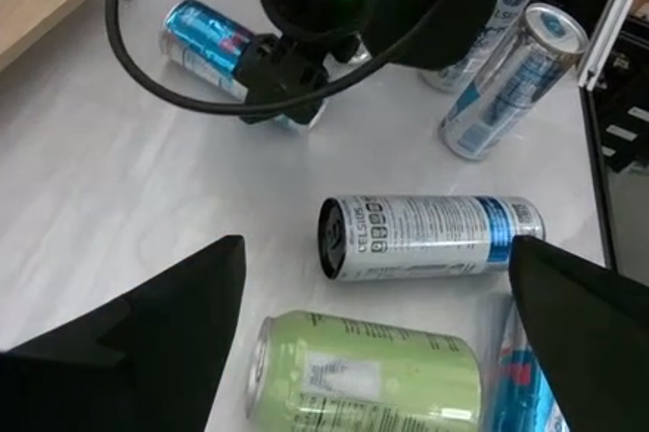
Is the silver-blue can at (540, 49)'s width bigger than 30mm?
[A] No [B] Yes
[B]

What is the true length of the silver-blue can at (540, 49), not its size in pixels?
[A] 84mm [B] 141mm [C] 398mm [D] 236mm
[B]

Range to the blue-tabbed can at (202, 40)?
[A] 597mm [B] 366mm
[B]

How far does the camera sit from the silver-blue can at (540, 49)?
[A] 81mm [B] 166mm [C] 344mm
[C]

